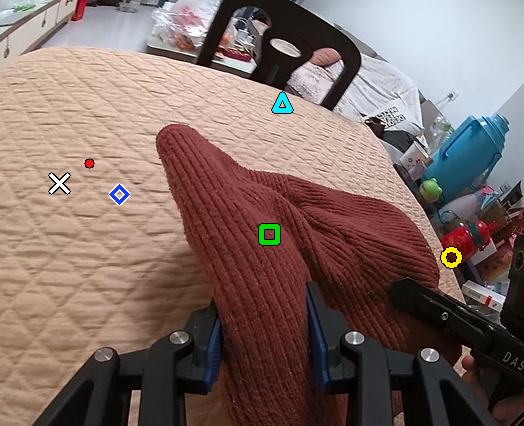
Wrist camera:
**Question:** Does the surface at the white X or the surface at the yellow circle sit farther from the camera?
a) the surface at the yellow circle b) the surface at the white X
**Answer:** a)

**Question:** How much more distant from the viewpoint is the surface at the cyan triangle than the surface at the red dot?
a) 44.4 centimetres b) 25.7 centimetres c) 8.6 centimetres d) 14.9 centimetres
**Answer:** b)

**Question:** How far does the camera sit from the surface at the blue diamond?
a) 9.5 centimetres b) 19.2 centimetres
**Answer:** b)

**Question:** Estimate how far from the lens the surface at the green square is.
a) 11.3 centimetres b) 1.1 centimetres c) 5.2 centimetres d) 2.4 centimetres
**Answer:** a)

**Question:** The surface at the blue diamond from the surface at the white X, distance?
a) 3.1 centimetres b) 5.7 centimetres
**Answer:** b)

